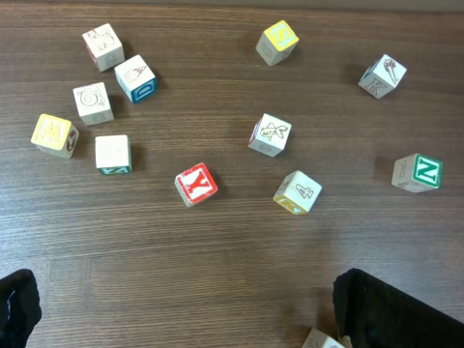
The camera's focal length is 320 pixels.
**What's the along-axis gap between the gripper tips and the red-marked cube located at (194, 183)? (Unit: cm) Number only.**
18.7

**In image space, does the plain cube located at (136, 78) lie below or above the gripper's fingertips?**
above

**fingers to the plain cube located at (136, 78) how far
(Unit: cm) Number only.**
25.5

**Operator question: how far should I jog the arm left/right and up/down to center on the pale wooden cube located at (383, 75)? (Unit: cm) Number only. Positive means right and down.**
[20.7, -2.0]

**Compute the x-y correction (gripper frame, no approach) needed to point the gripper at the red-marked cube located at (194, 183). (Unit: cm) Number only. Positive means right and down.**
[0.3, 6.3]

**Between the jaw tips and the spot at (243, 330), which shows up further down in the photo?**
the spot at (243, 330)

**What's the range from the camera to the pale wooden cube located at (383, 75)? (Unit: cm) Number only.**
33.8

